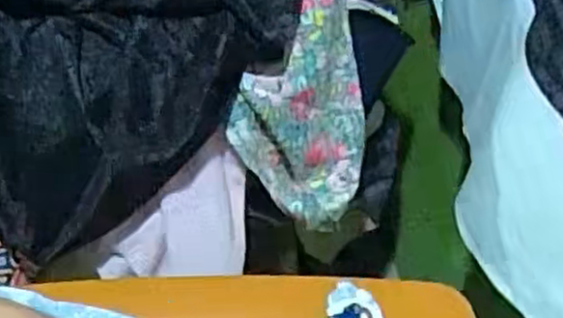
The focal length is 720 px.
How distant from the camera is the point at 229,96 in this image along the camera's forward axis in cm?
78.2

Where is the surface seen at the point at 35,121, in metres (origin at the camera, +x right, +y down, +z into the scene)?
(-0.271, -0.040, 0.766)

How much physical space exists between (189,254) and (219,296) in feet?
0.632

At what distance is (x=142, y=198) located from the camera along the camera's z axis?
0.789 m

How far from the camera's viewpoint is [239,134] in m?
0.817

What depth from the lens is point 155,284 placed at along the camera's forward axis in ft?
2.195

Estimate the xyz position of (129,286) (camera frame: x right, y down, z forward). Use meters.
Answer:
(-0.141, 0.119, 0.668)

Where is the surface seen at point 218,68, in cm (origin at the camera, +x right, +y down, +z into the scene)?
(-6.6, -9.5, 75.4)

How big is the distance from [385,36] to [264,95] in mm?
260

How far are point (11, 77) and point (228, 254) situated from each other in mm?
335

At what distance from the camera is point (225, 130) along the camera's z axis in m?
0.804

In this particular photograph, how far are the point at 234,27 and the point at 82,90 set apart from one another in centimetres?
17.8

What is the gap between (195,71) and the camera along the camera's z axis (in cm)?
74.9

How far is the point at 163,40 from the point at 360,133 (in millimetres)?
303

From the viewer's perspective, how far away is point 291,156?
0.882 metres

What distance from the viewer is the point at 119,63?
75.7cm

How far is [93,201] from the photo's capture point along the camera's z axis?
0.785m
